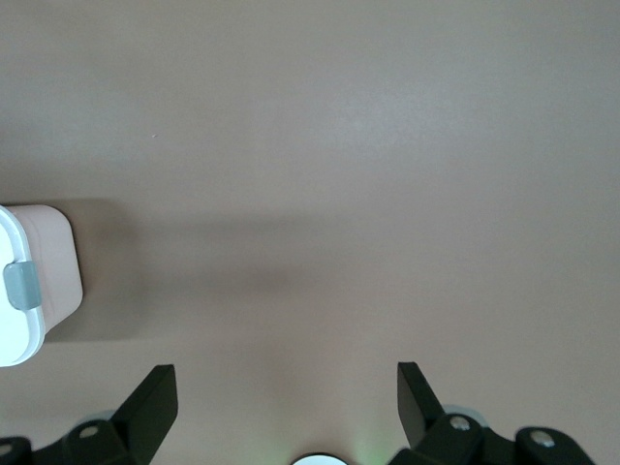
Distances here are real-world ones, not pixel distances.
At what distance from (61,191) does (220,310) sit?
1.101ft

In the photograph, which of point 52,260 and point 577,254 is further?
point 577,254

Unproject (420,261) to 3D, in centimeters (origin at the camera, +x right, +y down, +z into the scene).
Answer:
(18.1, 4.5, 62.4)

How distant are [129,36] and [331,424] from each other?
745 mm

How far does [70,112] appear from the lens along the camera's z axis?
1.975ft

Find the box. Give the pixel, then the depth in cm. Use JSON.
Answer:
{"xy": [29, 280], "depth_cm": 50.5}

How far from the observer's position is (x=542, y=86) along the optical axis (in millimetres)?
561

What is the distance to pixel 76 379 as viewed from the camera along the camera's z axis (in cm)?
70.2

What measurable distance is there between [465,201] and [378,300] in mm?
217

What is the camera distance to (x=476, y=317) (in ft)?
2.098

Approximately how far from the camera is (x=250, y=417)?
2.297 ft

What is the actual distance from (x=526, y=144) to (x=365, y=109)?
0.256m

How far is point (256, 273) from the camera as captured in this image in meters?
0.642

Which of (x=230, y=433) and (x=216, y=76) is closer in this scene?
(x=216, y=76)

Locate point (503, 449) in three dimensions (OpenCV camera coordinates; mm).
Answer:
(52, 58, 100)

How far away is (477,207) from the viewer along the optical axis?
60.2 cm

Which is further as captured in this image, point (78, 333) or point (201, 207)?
point (78, 333)

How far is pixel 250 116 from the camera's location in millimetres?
590
